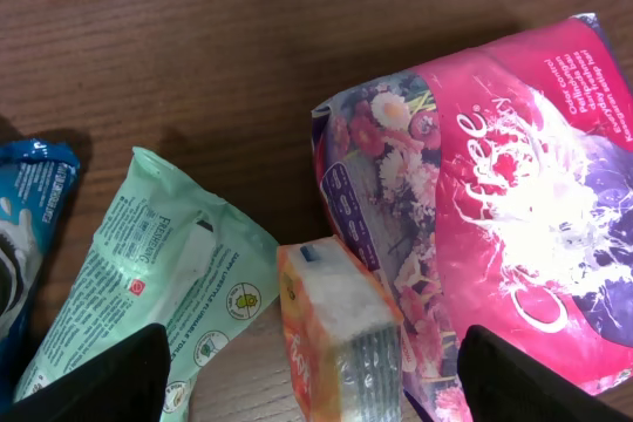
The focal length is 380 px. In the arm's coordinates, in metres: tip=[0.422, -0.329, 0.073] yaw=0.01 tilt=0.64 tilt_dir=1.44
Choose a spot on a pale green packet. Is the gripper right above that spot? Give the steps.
Pale green packet: pixel (177, 271)
Spot straight below the gripper: (308, 346)
Gap right in the picture ≈ -0.044 m
Gap up in the picture ≈ 0.019 m
Picture right, in the arm's axes = (cos(yaw), sin(yaw)) = (cos(0.01), sin(0.01)) = (1.000, 0.010)
Picture up, in the arm's axes = (-sin(yaw), cos(yaw)) = (-0.010, 1.000)
Move = gap right × picture right + gap up × picture up = -0.044 × (1.000, 0.010) + 0.019 × (-0.010, 1.000) = (-0.044, 0.019) m
New position = tip + move = (0.422, -0.329) + (-0.044, 0.019) = (0.378, -0.310) m
Distance to move = √((-0.044)² + 0.019²) = 0.048 m
Lined up (within 0.02 m)? 0.048 ≥ 0.02, so no
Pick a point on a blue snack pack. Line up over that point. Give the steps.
Blue snack pack: pixel (2, 185)
Spot straight below the gripper: (308, 346)
Gap right in the picture ≈ -0.112 m
Gap up in the picture ≈ 0.050 m
Picture right, in the arm's axes = (cos(yaw), sin(yaw)) = (cos(0.01), sin(0.01)) = (1.000, 0.010)
Picture up, in the arm's axes = (-sin(yaw), cos(yaw)) = (-0.010, 1.000)
Move = gap right × picture right + gap up × picture up = -0.112 × (1.000, 0.010) + 0.050 × (-0.010, 1.000) = (-0.113, 0.049) m
New position = tip + move = (0.422, -0.329) + (-0.113, 0.049) = (0.309, -0.280) m
Distance to move = √((-0.113)² + 0.049²) = 0.123 m
Lined up already (within 0.02 m)? 0.123 ≥ 0.02, so no
